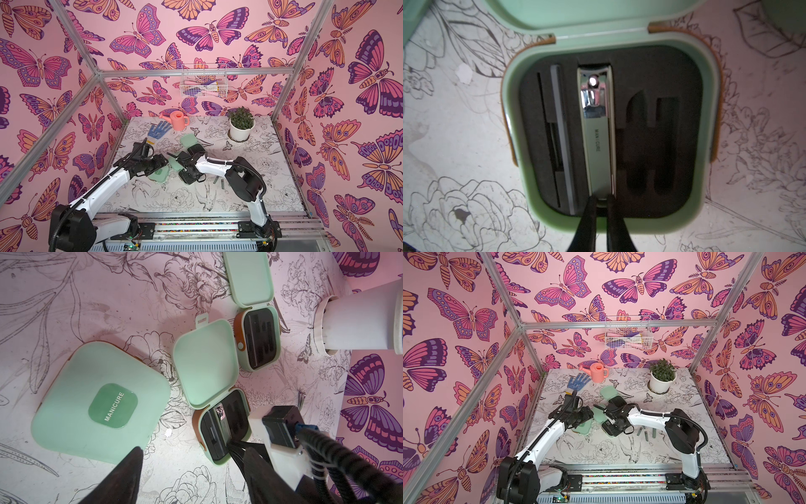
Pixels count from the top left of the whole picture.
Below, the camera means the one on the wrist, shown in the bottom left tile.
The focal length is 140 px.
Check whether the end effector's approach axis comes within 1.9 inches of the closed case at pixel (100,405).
No.

